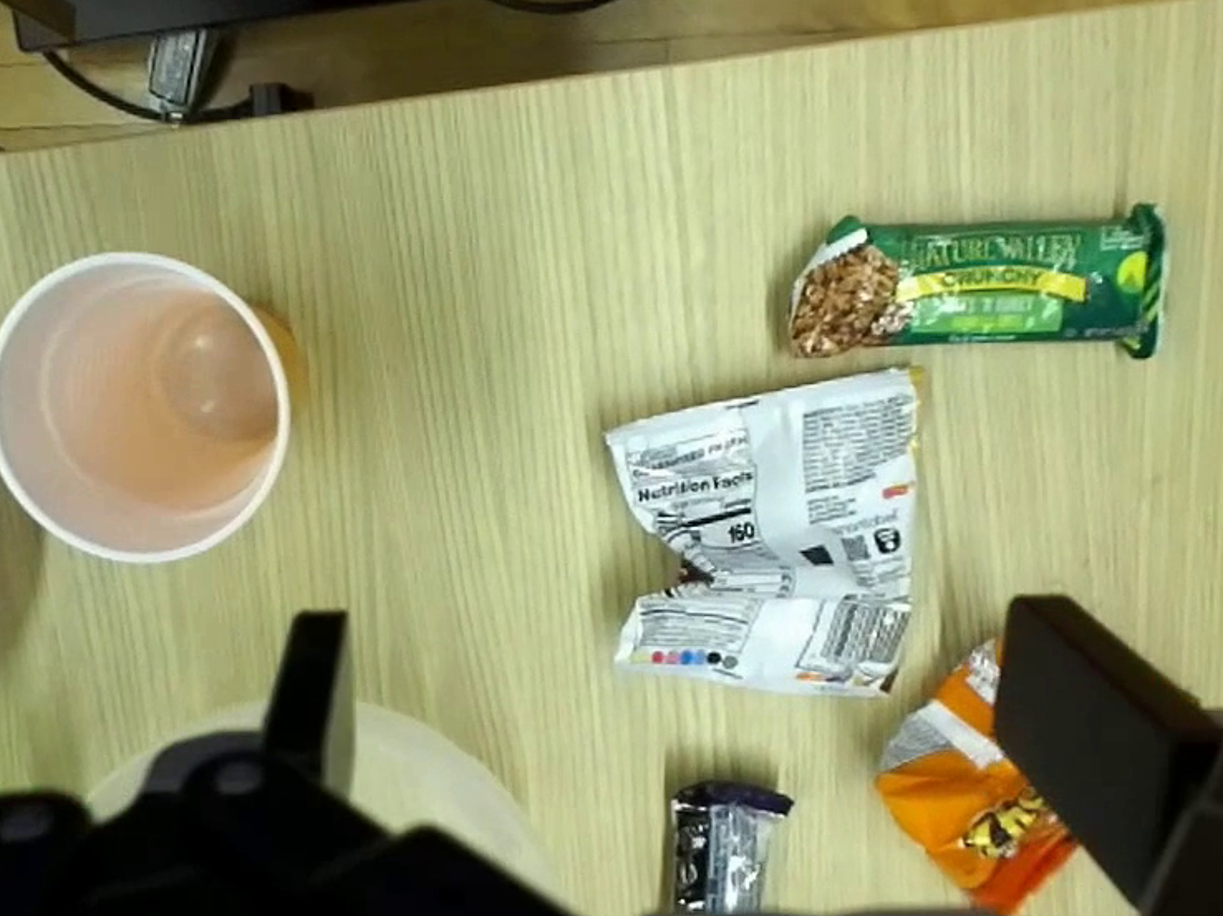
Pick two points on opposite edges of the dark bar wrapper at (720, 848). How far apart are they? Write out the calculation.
Real size ~ 4.0 cm
Edge pixels: (671, 848), (773, 848)
Apparent size = 773 - 671 = 102 px
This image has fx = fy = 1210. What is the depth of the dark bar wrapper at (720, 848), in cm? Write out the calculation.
Depth = focal length * real size / apparent size = 1210 * 4.0 / 102 = 47.5 cm
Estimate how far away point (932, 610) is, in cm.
47.6
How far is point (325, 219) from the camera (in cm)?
45.9
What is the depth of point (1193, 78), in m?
0.430
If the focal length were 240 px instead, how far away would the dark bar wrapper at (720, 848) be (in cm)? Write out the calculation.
Depth = focal length * real size / apparent size = 240 * 4.0 / 102 = 9.4 cm
